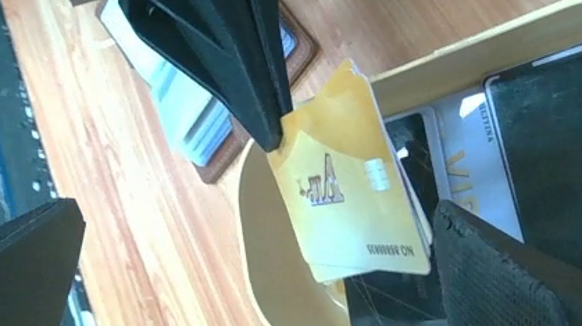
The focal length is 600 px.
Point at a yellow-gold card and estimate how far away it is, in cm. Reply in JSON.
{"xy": [359, 221], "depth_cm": 18.3}
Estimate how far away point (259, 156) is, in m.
0.268
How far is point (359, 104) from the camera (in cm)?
16.5
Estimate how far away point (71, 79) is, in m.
0.453
